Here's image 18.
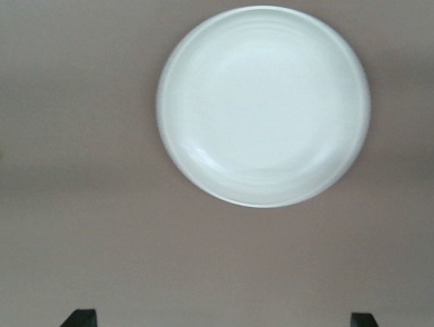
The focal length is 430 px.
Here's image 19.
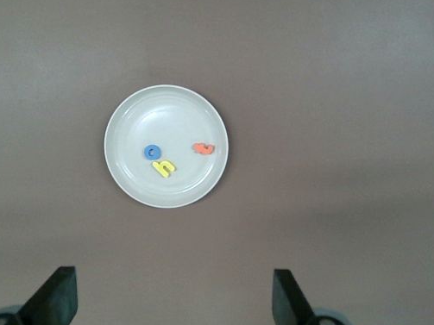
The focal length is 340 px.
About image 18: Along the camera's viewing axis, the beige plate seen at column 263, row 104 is four hundred twenty-four millimetres out.
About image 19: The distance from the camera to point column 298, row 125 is five hundred fifty-three millimetres.
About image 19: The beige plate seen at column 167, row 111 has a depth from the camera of five hundred thirty-seven millimetres.
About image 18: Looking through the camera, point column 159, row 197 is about four hundred eighty-four millimetres away.
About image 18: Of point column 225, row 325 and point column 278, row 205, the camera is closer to point column 278, row 205.
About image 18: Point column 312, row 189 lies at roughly four hundred thirty-six millimetres from the camera.
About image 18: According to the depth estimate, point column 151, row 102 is four hundred forty-three millimetres from the camera.
